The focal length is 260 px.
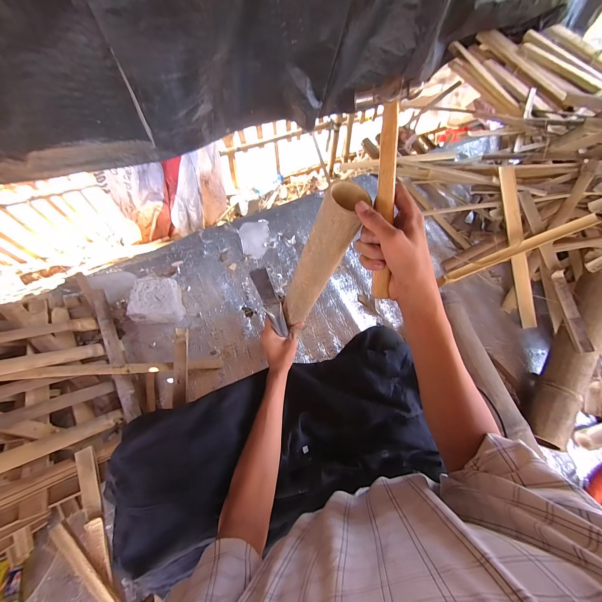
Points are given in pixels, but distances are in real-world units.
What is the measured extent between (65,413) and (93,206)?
1.162 meters

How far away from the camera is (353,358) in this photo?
23.66 inches

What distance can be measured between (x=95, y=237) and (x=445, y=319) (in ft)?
5.998

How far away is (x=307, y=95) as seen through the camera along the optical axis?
1.103 metres

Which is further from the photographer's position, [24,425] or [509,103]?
[509,103]

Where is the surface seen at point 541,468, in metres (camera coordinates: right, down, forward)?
(0.254, 0.177, 0.274)

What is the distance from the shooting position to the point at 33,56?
0.686 m

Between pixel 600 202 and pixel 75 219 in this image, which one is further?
pixel 75 219

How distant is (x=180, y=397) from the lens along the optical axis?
2.137ft

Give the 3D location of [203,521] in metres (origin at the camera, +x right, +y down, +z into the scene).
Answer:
(-0.157, 0.353, 0.415)

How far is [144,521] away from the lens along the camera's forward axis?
39.4cm

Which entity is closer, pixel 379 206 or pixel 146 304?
pixel 379 206

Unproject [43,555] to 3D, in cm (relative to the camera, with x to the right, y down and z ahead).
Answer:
(-50.9, 50.1, 51.1)

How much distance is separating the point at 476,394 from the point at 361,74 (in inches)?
54.70

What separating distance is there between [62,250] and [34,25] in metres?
1.115

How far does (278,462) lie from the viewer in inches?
19.50

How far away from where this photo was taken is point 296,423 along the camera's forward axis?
54.6 cm

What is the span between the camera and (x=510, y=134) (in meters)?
1.098

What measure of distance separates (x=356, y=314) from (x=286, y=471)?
0.482m

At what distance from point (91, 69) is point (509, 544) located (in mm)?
1233

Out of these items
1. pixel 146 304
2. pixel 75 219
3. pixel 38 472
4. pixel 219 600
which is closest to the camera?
pixel 219 600

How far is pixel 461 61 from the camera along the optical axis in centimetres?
133.7

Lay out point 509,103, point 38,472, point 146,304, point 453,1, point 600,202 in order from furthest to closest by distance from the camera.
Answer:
point 509,103
point 453,1
point 600,202
point 146,304
point 38,472
